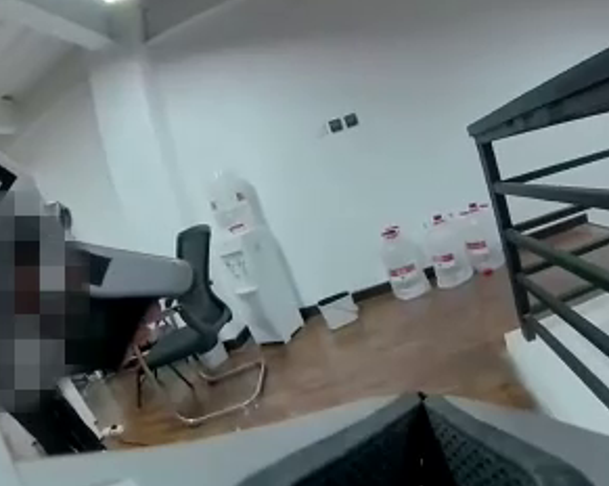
the depth at the surface at (507, 65)?
Answer: 1.68m
the depth at the surface at (551, 137)?
Answer: 1.67m
the depth at the surface at (245, 197)?
Answer: 2.25m
the depth at the surface at (153, 128)?
Answer: 2.27m
the depth at the surface at (224, 202)?
Answer: 2.18m
the depth at the surface at (555, 63)?
Answer: 1.56m
how far away is the surface at (260, 36) from the camera in this shot
Answer: 2.11m
